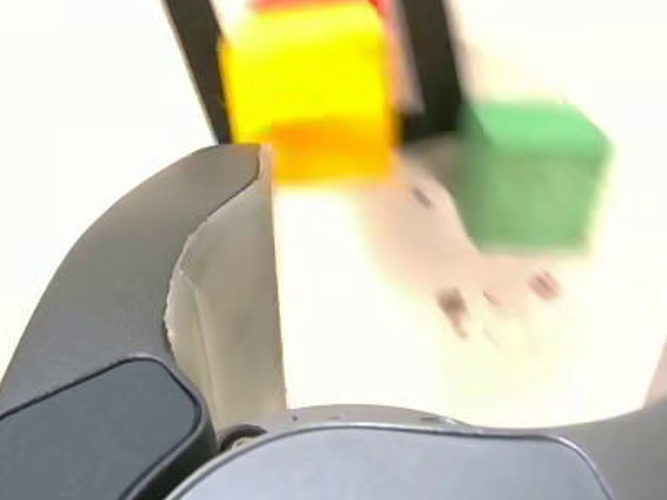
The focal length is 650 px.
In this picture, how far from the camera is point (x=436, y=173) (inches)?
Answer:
It's 10.3 inches away.
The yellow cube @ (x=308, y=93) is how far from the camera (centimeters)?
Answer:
15.8 centimeters, roughly.
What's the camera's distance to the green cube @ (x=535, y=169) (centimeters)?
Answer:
I'd estimate 22.1 centimeters.
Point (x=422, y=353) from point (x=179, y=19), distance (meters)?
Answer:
My estimate is 0.184 meters.
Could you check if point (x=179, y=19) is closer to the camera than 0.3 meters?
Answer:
yes
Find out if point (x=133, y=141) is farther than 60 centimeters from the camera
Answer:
no
